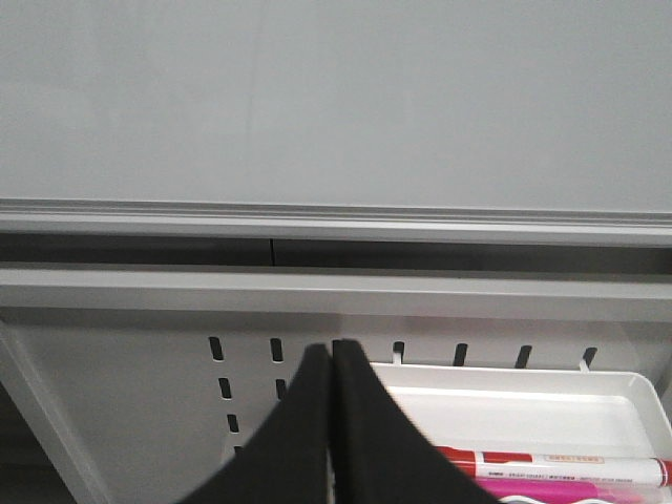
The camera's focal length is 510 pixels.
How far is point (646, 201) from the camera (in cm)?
29.8
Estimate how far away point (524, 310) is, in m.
0.32
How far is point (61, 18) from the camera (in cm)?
22.2
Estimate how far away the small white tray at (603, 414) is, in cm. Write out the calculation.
True size ≈ 5.1 cm
Opposite edges: (521, 451), (524, 370)
Size in pixels = √((524 − 521)² + (451 − 370)²) = 81 px
Depth = focal length × true size / size in pixels = 510 × 5.1 / 81 = 32.1 cm
